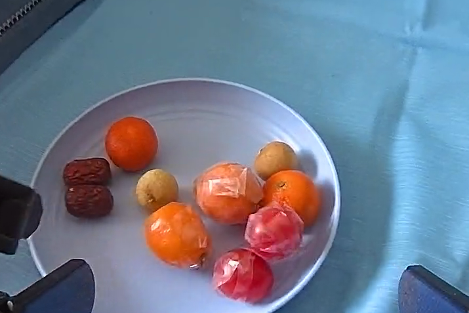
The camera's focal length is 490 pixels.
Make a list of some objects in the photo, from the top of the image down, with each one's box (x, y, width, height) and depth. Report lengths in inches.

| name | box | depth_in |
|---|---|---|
| orange fruit | [104, 116, 54, 56] | 12.6 |
| brown dried date | [62, 157, 50, 29] | 12.3 |
| orange fruit | [194, 163, 68, 61] | 11.1 |
| orange fruit | [263, 170, 57, 57] | 11.4 |
| brown dried date | [65, 184, 48, 35] | 11.7 |
| orange fruit | [144, 202, 67, 66] | 10.6 |
| red wrapped candy | [245, 205, 59, 56] | 10.2 |
| red wrapped candy | [213, 248, 61, 55] | 10.2 |

